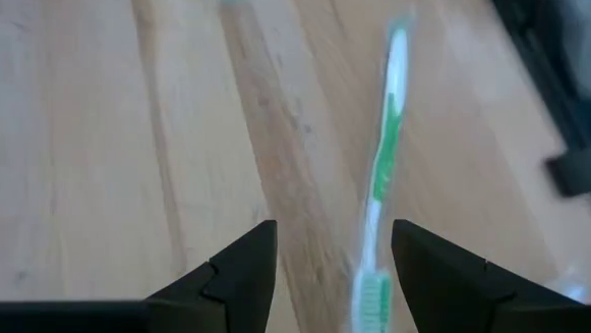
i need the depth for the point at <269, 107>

approximately 177 millimeters

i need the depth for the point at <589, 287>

approximately 164 millimeters

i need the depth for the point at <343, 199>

approximately 165 millimeters

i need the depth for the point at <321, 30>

approximately 198 millimeters

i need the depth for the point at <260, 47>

approximately 189 millimeters

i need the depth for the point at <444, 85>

approximately 195 millimeters

